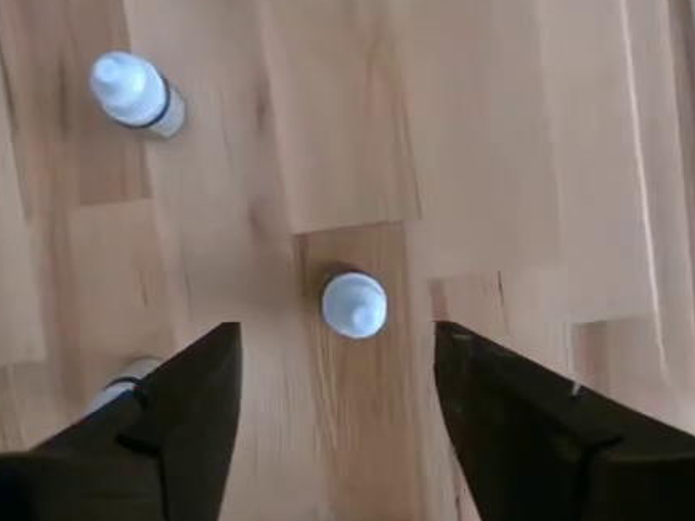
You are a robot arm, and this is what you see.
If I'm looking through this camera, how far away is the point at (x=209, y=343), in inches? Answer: That's 3.6 in.
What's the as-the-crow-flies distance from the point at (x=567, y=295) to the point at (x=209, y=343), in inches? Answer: Somewhere around 5.4 in.
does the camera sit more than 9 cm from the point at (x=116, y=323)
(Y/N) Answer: Y
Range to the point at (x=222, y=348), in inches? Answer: Its depth is about 3.5 in.
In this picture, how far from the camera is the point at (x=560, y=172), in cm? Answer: Somewhere near 18.4 cm.
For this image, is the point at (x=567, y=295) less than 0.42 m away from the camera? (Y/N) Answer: Y
